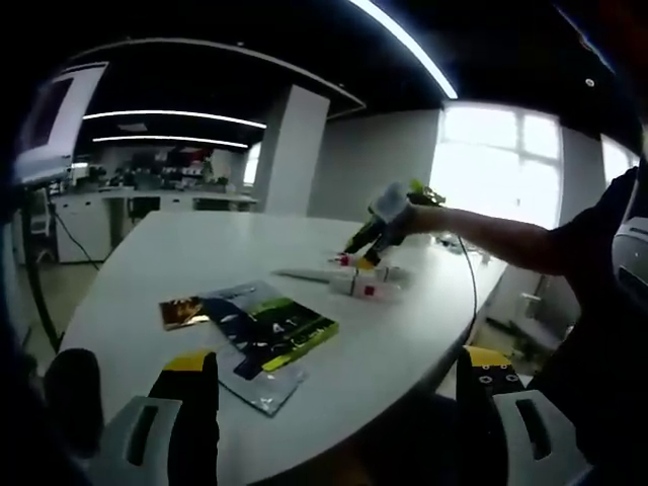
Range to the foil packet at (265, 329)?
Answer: about 22.4 cm
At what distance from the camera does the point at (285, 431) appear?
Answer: about 11.1 cm
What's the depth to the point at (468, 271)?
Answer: about 74.4 cm
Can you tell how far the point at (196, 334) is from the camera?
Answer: about 18.4 cm
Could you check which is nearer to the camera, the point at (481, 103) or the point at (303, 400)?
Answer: the point at (303, 400)
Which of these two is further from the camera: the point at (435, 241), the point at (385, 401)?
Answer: the point at (435, 241)
